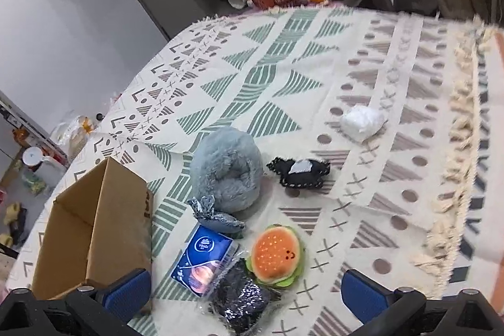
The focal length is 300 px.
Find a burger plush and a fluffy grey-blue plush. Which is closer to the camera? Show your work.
Burger plush: at (275, 255), depth ≈ 27.7 cm
Fluffy grey-blue plush: at (228, 174), depth ≈ 30.6 cm
Compare the depths: 27.7 < 30.6
Closer to the camera: burger plush
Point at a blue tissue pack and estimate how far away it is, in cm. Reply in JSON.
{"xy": [202, 259], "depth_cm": 31.2}
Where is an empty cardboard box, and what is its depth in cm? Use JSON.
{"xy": [95, 239], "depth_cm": 29.0}
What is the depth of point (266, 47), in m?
0.51
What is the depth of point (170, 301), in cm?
32.7
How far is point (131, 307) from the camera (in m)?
0.10
